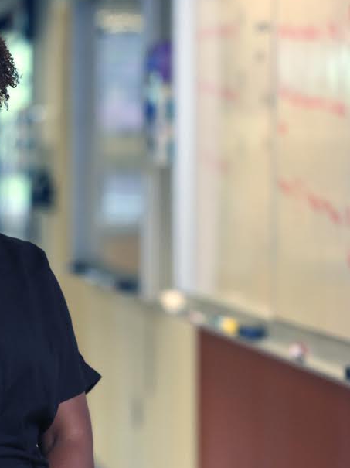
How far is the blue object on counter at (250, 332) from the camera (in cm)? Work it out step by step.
Edges: (237, 332), (267, 332)
Physical span ≈ 8.4 cm
Span in pixels = 267 - 237 = 30 px
Focal length ≈ 1760 px
Distance = focal length · physical span / span in pixels = 1760 · 8.4 / 30 = 492.8 cm
